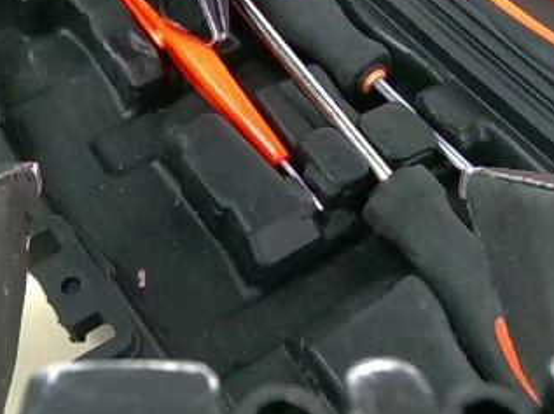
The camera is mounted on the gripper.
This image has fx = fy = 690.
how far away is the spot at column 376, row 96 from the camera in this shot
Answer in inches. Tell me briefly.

8.7 inches from the camera.

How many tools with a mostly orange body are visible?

One.

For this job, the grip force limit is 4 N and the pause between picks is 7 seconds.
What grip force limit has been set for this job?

4 N.

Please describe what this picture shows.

The picture shows a close view of hand tools, including a slim orange tool with a thin metal tip and black-handled tools with metal shafts, resting in a black moulded tray, with parts of a gripper at the edges.

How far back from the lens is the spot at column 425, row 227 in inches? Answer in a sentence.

The camera is 7.2 inches from the spot at column 425, row 227.

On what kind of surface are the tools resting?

A black moulded tool tray.

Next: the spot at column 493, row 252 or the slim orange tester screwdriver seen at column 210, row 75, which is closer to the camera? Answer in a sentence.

Pretty sure it's the spot at column 493, row 252.

